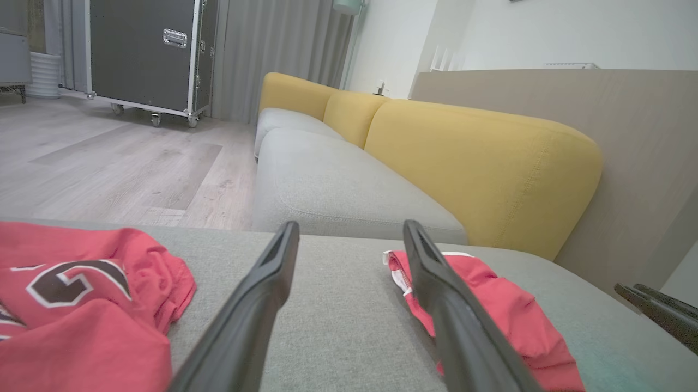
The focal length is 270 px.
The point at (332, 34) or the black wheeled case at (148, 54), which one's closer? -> Looks like the black wheeled case at (148, 54).
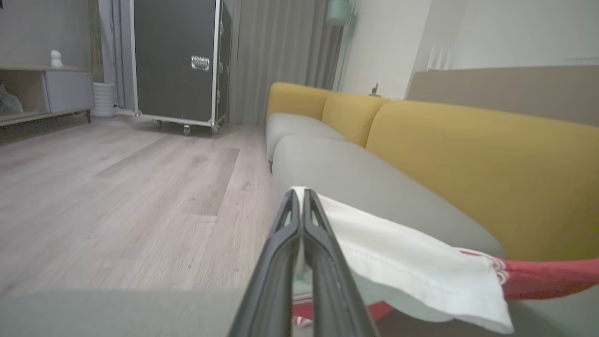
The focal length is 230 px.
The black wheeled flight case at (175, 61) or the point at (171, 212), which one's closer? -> Looks like the point at (171, 212).
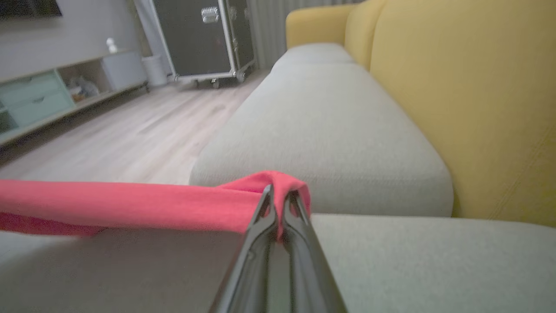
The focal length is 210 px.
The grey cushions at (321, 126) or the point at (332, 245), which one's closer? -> Looks like the point at (332, 245).
